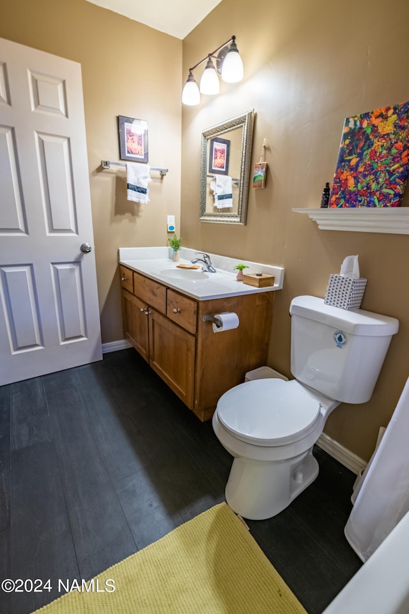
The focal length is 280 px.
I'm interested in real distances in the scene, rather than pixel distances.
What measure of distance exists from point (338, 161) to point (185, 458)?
1.57 meters

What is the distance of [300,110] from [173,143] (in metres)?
1.20

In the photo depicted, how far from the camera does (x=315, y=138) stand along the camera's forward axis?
1.32m

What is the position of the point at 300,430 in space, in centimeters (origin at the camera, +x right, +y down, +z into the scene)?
(35, 46, 103)

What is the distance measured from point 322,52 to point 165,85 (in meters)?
1.31

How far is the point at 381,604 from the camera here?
1.60 ft

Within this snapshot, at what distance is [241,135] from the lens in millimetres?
1696

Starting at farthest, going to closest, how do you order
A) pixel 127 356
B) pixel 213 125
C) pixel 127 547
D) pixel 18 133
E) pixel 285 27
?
pixel 127 356, pixel 213 125, pixel 18 133, pixel 285 27, pixel 127 547

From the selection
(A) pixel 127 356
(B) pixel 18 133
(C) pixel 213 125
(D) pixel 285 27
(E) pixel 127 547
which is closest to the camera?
(E) pixel 127 547

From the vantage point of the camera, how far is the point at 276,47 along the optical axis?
4.70 feet

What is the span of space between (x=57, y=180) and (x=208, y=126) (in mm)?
1094

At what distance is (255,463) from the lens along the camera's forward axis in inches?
41.8

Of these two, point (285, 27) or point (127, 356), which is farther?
point (127, 356)

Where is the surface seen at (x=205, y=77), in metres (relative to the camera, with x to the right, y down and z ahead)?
(0.01, -1.41, 1.70)

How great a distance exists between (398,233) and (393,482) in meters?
0.89

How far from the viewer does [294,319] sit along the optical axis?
1329 mm

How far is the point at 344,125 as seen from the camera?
1.18m

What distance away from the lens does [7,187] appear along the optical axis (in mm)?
1653

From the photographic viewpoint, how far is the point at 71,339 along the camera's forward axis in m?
2.10

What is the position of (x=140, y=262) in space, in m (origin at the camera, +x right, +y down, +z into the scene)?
(-0.51, -0.35, 2.18)

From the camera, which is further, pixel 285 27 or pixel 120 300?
pixel 120 300

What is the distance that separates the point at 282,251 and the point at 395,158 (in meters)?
0.64

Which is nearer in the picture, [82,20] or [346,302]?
[346,302]
